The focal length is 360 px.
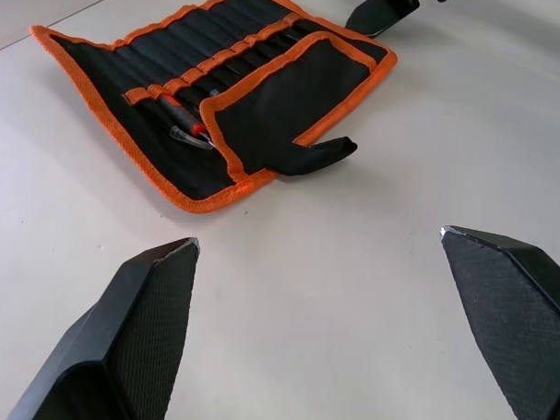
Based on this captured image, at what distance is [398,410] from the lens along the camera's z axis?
15.1 centimetres

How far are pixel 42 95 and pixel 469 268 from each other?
0.266 metres

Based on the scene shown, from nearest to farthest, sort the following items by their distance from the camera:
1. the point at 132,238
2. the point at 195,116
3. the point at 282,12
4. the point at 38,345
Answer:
the point at 38,345, the point at 132,238, the point at 195,116, the point at 282,12

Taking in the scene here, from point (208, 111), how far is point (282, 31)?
0.371ft

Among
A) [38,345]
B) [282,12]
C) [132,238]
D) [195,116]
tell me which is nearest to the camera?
[38,345]

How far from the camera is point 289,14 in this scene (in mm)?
302

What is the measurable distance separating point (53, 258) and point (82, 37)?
0.605 ft

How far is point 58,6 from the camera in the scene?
0.954ft

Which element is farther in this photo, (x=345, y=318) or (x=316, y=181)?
(x=316, y=181)

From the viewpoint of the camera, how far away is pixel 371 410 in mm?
151

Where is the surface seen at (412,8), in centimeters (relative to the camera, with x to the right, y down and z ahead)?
(10.9, -16.5, 29.2)

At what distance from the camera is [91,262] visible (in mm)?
178

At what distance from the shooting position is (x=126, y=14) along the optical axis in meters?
0.292

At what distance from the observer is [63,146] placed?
21.5cm

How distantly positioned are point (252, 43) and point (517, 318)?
26.2 centimetres

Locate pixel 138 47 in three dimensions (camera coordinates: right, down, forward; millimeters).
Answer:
(-104, -120, 267)

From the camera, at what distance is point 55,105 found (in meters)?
0.233

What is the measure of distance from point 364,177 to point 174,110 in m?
0.126

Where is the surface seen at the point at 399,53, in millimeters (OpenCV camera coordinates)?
(102, -133, 303)

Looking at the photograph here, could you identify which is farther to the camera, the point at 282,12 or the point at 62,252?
the point at 282,12

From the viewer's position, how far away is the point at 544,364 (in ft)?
0.207

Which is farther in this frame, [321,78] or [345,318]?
[321,78]

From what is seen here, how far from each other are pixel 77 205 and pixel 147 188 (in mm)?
37
